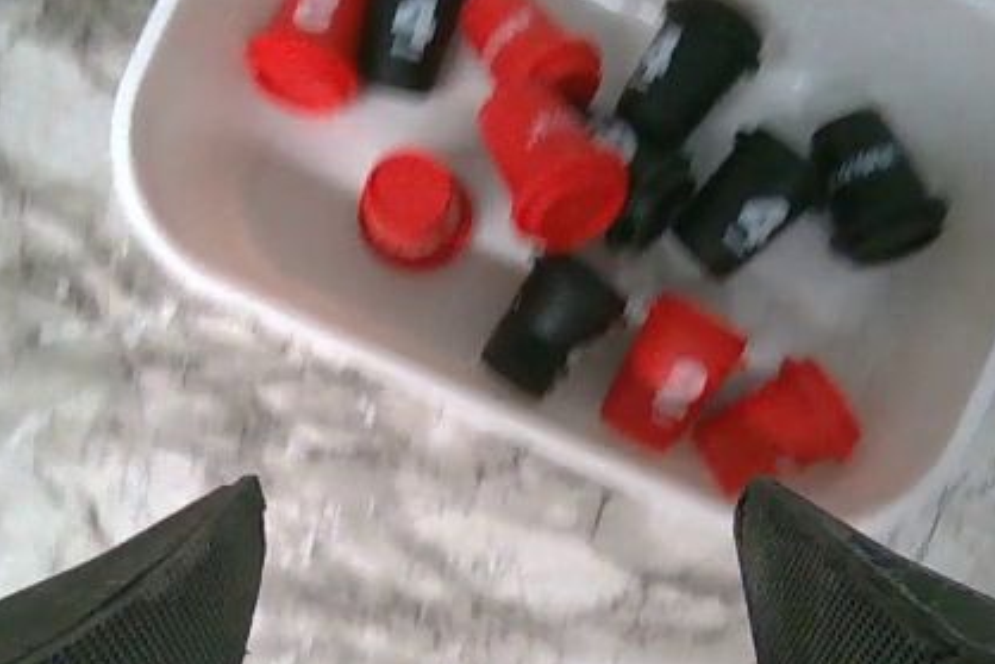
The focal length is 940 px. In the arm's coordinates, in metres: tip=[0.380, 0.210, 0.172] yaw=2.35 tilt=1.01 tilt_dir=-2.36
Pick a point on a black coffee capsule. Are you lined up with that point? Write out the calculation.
Black coffee capsule: at (886, 217)
Spot straight below the gripper: (503, 516)
Error right in the picture: about 0.113 m
Error up in the picture: about 0.086 m
Picture right, in the arm's axes = (cos(yaw), sin(yaw)) = (cos(2.35), sin(2.35)) = (-0.703, 0.711)
Picture up, in the arm's axes = (-sin(yaw), cos(yaw)) = (-0.711, -0.703)
Move = error right * picture right + error up * picture up = 0.113 * (-0.703, 0.711) + 0.086 * (-0.711, -0.703) = (-0.141, 0.020) m
Target = tip + move = (0.380, 0.210) + (-0.141, 0.020) = (0.239, 0.230) m
Length of the move = sqrt((-0.141)^2 + 0.020^2) = 0.142 m
Lined up (within 0.02 m)? 0.142 >= 0.02, so no
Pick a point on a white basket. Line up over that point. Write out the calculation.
White basket: at (236, 189)
Spot straight below the gripper: (503, 516)
Error right in the picture: about -0.087 m
Error up in the picture: about 0.107 m
Picture right, in the arm's axes = (cos(yaw), sin(yaw)) = (cos(2.35), sin(2.35)) = (-0.703, 0.711)
Picture up, in the arm's axes = (-sin(yaw), cos(yaw)) = (-0.711, -0.703)
Move = error right * picture right + error up * picture up = -0.087 * (-0.703, 0.711) + 0.107 * (-0.711, -0.703) = (-0.015, -0.137) m
Target = tip + move = (0.380, 0.210) + (-0.015, -0.137) = (0.365, 0.073) m
Length of the move = sqrt((-0.015)^2 + (-0.137)^2) = 0.138 m
Lined up already (within 0.02 m)? 0.138 >= 0.02, so no
